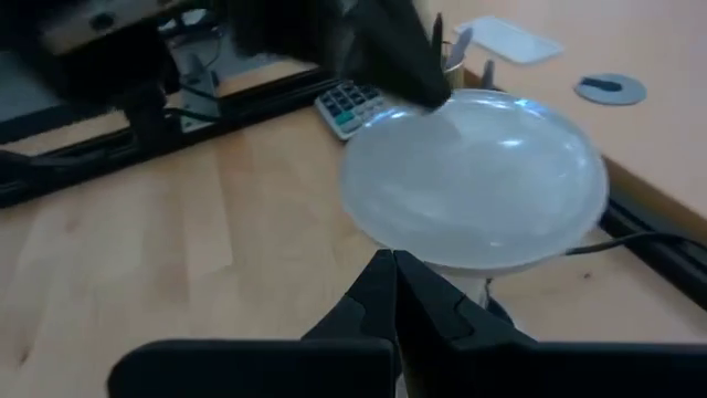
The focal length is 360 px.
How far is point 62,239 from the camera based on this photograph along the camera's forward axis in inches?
15.11

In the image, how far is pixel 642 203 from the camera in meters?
0.329

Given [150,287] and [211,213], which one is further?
[211,213]

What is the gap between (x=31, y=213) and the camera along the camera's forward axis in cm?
42.2

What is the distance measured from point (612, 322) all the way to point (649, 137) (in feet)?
0.758

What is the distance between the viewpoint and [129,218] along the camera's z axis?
0.392 meters

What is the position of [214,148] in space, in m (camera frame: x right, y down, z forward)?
(-0.186, -0.067, 0.466)

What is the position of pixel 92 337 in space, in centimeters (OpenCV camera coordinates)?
(-21.9, 11.4, 29.4)

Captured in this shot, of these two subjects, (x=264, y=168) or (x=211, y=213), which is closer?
(x=211, y=213)

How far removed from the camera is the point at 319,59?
5.24 inches

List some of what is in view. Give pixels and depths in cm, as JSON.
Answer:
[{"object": "globe", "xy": [458, 115], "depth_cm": 14.2}, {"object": "calculator", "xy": [351, 105], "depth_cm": 45.9}]

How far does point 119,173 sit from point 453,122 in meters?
0.466

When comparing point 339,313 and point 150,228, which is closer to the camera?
point 339,313

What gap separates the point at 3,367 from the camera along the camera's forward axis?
286 millimetres

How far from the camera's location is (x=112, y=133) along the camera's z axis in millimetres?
482

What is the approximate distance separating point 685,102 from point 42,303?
69.3cm

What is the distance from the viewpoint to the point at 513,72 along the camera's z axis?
0.498 meters

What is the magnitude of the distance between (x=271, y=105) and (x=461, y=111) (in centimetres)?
39.7
